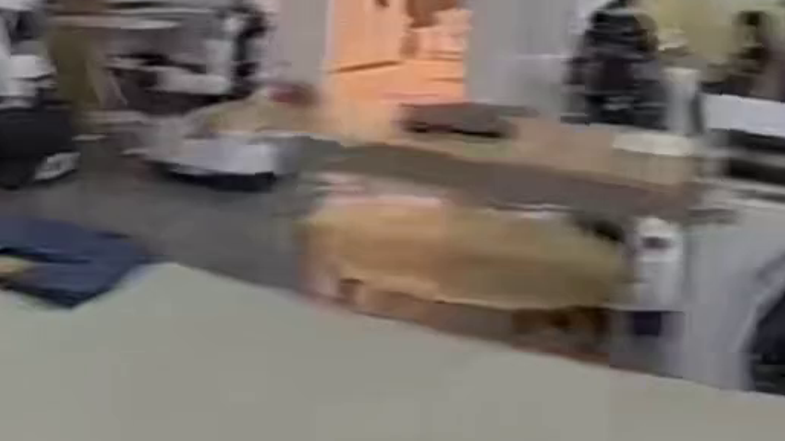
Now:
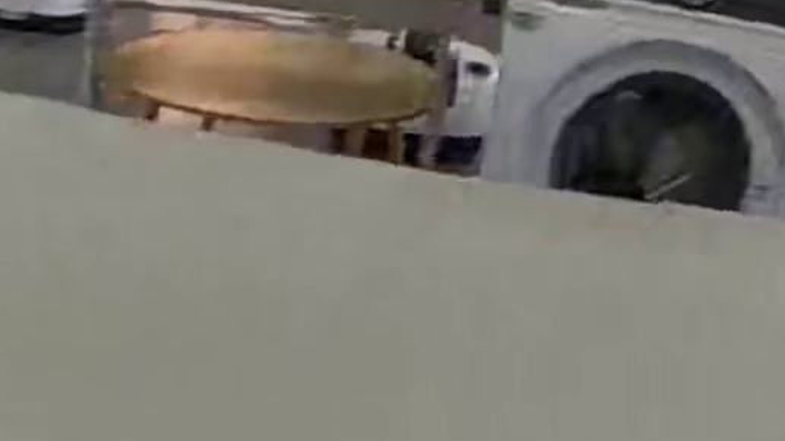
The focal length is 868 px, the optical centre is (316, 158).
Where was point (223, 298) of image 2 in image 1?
out of view
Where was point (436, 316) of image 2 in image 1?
out of view
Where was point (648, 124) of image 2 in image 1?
out of view
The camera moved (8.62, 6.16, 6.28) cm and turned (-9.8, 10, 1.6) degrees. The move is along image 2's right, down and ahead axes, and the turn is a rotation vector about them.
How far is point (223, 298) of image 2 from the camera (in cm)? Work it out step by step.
In image 1: out of view, so can't triangulate
Depth ≈ 68.5 cm
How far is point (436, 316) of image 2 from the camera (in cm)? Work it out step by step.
In image 1: out of view, so can't triangulate
Depth ≈ 69.1 cm
